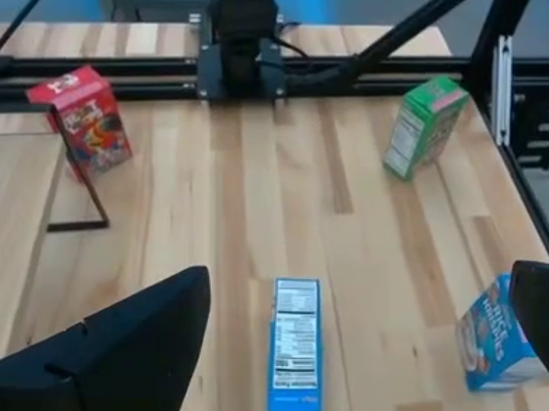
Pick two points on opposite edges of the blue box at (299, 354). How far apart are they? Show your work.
Actual size: about 4.7 cm
Endpoints: (268, 354), (322, 354)
Size in pixels = 322 - 268 = 54 px
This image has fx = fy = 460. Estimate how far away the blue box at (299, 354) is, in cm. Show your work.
Depth = focal length * actual size / size in pixels = 460 * 4.7 / 54 = 40.0 cm
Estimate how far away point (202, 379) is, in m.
0.434
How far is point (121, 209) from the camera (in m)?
0.539
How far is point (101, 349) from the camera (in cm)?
6.5
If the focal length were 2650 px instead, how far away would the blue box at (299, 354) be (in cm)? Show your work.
Depth = focal length * actual size / size in pixels = 2650 * 4.7 / 54 = 230.6 cm
